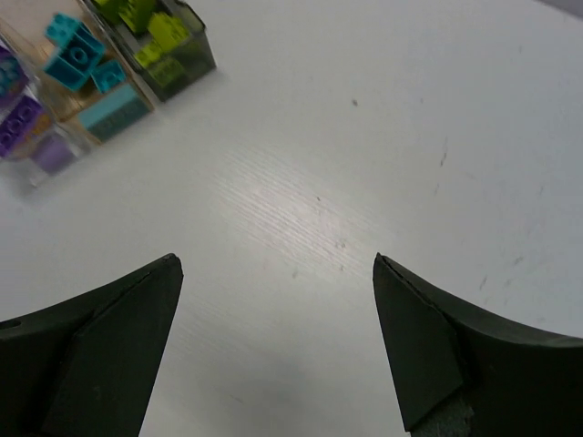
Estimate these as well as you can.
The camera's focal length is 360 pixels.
Query: How much lateral travel brings the tool tip in line with the cyan lego @ (107,75) in centimetres? Format: JSON Use signs: + is right.
Result: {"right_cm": -19.0}
Query: Advance the TCP 47 centimetres along its approach direction: would it remain short of the cyan lego @ (107,75)? Format: JSON
Result: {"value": false}
